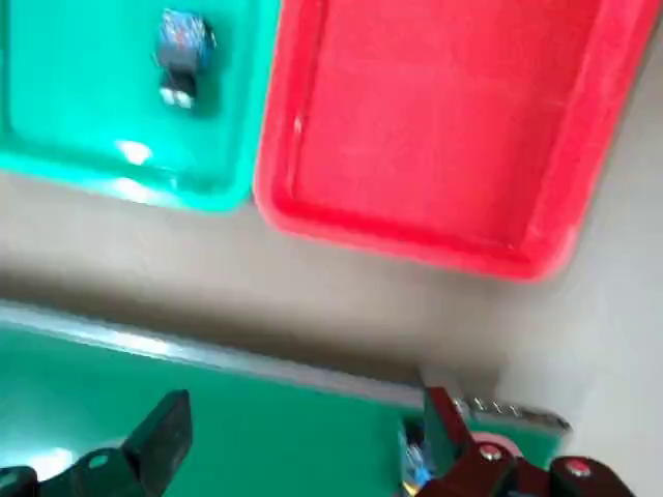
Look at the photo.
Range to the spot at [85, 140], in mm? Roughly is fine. 356 mm
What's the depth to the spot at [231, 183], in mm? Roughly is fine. 339 mm
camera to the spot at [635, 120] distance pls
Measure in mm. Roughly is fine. 327 mm
